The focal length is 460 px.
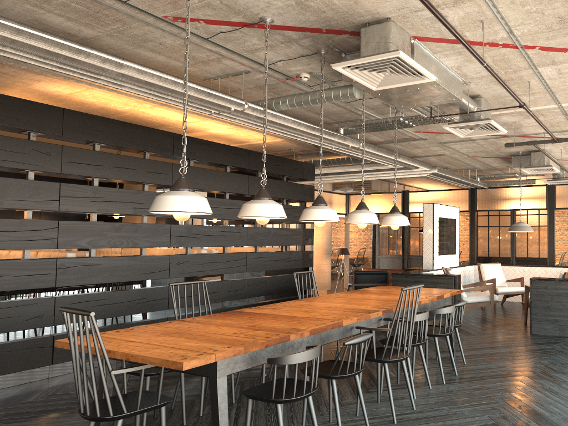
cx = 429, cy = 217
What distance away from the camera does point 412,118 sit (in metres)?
5.70

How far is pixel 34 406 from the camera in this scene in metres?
3.85

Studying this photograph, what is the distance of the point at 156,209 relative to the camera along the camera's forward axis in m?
2.72

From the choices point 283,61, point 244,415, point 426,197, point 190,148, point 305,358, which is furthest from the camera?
point 426,197

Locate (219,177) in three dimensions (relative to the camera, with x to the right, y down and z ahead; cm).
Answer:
(-295, -56, 644)

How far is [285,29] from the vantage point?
374cm

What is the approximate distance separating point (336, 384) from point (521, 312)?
524 cm

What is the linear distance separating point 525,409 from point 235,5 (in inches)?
152

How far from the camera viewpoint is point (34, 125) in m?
4.52

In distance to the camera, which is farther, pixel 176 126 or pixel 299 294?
pixel 176 126

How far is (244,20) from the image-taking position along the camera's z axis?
359 cm

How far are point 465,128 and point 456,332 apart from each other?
2.39m

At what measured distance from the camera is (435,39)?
3.93 m

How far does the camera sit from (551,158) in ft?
25.4

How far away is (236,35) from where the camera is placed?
3863 millimetres

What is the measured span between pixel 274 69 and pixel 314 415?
3.31 m

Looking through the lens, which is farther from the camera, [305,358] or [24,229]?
[24,229]

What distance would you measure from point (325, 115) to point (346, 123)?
0.43 m

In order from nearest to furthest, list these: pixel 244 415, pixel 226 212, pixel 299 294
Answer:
pixel 244 415
pixel 299 294
pixel 226 212

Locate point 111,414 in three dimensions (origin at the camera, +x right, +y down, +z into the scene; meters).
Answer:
(-1.67, 1.03, 2.42)

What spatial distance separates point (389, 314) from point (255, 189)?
3908mm

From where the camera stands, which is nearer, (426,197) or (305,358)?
(305,358)

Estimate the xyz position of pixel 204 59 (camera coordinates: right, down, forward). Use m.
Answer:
(-2.14, -1.50, 4.36)
